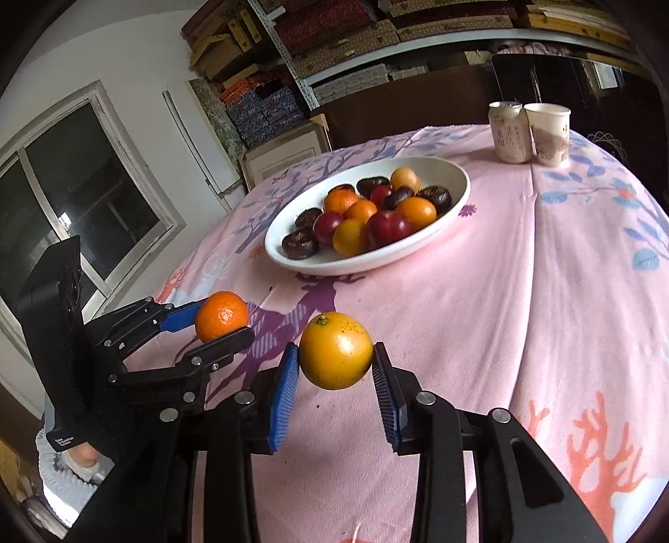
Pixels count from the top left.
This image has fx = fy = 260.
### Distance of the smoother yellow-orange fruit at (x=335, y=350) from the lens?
108 mm

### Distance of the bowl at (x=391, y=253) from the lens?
200 mm

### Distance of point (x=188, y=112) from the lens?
1099 mm

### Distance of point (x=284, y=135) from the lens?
1239 mm

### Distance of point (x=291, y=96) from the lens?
1144 mm

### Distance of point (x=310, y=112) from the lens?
1159 mm

